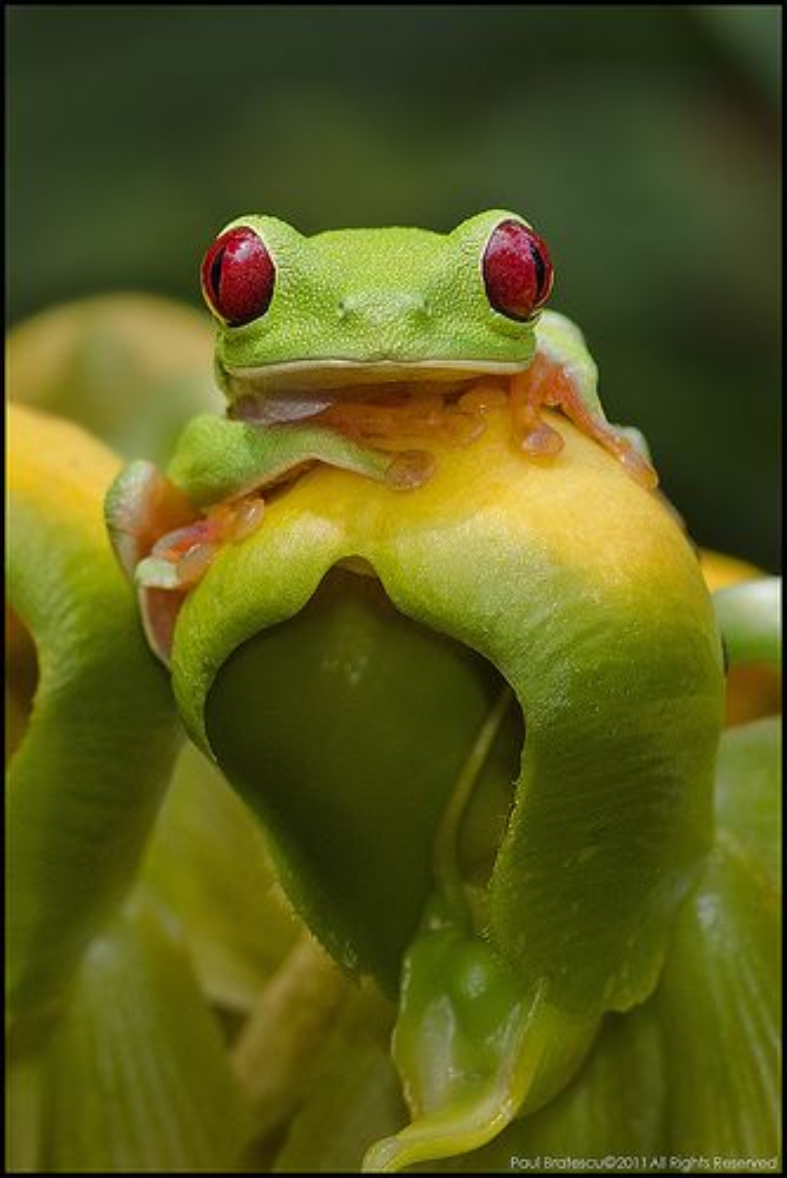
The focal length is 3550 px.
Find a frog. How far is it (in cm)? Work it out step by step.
Position in the image: (356, 380)
Edge pixels: (107, 503), (550, 286)
Span in the image = √((550 - 107)² + (503 - 286)²) = 493 px
Physical span ≈ 2.6 cm
Distance from the camera = focal length × physical span / span in the image = 3550 × 2.6 / 493 = 18.7 cm
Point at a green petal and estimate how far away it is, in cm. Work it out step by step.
Position in the image: (559, 663)
Edge pixels: (267, 512), (686, 889)
Span in the image = √((686 - 267)² + (889 - 512)²) = 564 px
Physical span ≈ 2.9 cm
Distance from the camera = focal length × physical span / span in the image = 3550 × 2.9 / 564 = 18.3 cm
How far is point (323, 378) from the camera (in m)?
0.190
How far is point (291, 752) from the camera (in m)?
0.192
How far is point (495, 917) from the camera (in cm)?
19.0
